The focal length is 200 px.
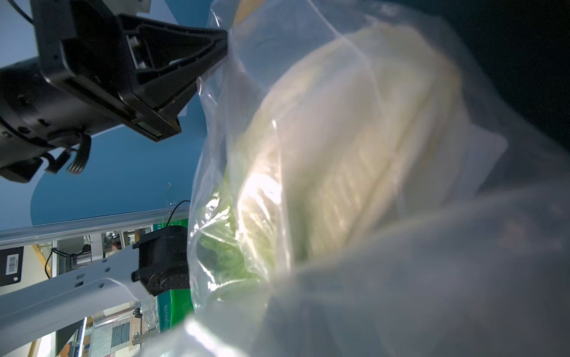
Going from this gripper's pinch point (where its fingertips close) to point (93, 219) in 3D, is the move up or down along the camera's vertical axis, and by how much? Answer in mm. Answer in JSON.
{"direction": "down", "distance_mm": 85}

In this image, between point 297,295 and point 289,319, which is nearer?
point 297,295

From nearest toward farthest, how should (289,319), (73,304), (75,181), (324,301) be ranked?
(324,301) → (289,319) → (73,304) → (75,181)

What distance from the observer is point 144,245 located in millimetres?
307

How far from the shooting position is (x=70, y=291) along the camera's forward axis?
246mm

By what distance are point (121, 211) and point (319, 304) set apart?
73.9cm

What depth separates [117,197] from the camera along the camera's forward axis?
577 mm

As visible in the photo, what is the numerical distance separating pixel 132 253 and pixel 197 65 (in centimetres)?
29.3

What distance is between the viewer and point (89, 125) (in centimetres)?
14.3

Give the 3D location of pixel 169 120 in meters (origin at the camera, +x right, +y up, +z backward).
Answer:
(-0.086, 0.033, -0.149)

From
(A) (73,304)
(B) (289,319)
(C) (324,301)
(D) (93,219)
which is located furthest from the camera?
(D) (93,219)

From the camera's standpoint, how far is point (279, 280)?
9.5 cm

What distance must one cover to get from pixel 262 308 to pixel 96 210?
0.713 meters

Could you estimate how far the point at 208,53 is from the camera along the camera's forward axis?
0.467 ft

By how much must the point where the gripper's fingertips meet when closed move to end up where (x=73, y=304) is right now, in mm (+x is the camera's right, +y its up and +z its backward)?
(-260, -104, -149)

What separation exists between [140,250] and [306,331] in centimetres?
33.6

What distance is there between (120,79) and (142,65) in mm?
15

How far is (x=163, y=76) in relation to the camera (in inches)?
5.07

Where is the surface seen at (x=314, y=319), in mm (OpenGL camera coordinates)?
(9, -46, -65)

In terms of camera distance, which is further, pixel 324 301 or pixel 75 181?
pixel 75 181

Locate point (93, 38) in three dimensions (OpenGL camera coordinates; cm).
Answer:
(-10.3, 6.5, -10.7)

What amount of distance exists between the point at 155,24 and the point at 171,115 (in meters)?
0.054

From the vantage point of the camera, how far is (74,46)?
3.98 inches

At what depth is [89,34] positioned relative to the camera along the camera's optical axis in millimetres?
105

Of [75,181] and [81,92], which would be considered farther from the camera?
[75,181]

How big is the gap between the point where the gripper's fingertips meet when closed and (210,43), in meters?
0.151
